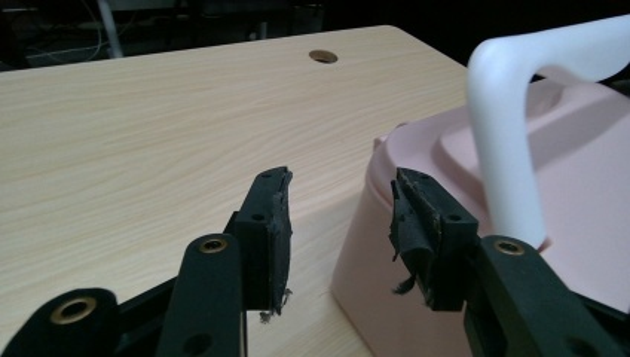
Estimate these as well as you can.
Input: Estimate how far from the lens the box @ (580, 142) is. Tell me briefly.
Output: 16.5 cm or so.
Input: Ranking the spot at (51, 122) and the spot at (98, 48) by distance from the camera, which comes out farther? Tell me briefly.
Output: The spot at (98, 48) is the farther one.
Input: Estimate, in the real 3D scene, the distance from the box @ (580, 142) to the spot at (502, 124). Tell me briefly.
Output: Straight line: 9.6 cm.
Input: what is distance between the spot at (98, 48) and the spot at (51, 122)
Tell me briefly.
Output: Roughly 159.9 cm.
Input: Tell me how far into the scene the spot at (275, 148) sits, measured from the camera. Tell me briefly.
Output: Approximately 36.2 cm.
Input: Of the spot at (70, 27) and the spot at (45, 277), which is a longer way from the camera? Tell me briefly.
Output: I think the spot at (70, 27).
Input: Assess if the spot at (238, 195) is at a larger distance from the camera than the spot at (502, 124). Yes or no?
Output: Yes.
